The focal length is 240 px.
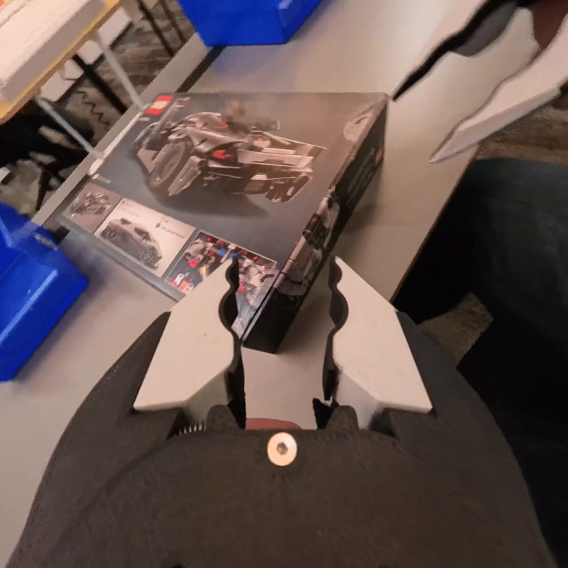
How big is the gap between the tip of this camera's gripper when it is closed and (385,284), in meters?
0.124

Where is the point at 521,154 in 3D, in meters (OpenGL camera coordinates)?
(0.907, 0.496, -0.910)

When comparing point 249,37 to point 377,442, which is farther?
point 249,37

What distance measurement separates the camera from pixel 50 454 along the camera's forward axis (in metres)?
0.288

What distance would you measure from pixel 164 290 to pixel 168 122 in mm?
276

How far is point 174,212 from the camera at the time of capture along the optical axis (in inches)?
10.52

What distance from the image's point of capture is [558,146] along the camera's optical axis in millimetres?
876

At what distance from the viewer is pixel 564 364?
0.232 metres

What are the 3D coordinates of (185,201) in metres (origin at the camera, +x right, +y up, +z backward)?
(-0.110, 0.093, -0.268)

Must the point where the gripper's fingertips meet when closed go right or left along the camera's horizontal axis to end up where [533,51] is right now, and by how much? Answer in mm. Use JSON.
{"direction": "right", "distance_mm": 275}

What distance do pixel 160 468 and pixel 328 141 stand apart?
0.835ft

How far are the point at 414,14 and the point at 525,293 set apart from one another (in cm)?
43.4

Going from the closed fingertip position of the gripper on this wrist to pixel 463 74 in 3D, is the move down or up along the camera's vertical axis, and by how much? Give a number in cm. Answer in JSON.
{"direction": "up", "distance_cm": 23.5}

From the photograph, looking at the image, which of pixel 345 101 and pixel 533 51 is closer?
pixel 345 101

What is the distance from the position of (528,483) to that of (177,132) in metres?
0.529

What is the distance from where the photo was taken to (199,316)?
0.293 feet

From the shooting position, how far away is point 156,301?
32.0 cm

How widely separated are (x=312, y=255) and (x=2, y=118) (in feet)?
1.630

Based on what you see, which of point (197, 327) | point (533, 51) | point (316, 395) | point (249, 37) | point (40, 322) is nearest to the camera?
point (197, 327)

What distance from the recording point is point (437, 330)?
80.3cm

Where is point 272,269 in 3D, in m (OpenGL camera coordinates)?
(-0.010, 0.011, -0.193)

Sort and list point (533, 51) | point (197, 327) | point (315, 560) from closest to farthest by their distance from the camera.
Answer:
point (315, 560)
point (197, 327)
point (533, 51)

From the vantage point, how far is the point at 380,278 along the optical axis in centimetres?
23.1

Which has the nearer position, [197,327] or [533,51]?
[197,327]

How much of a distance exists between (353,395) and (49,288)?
17.32 inches

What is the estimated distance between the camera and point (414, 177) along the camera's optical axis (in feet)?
0.846

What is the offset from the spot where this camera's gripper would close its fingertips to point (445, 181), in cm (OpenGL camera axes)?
(16.5, 9.0, -9.3)
